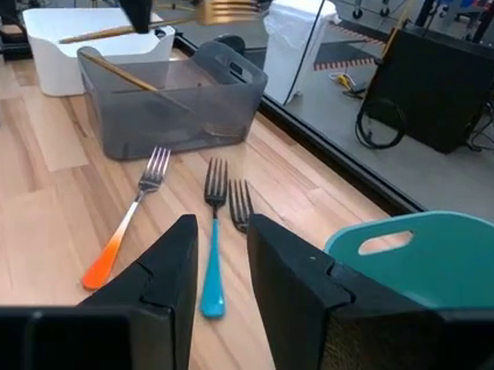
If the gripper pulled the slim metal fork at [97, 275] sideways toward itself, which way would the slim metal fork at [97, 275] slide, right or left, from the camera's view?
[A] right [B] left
A
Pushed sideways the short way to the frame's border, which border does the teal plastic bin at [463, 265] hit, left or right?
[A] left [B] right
B
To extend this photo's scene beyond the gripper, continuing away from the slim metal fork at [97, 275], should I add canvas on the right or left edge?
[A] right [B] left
A
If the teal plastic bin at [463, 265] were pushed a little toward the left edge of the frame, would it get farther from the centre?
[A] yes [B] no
B
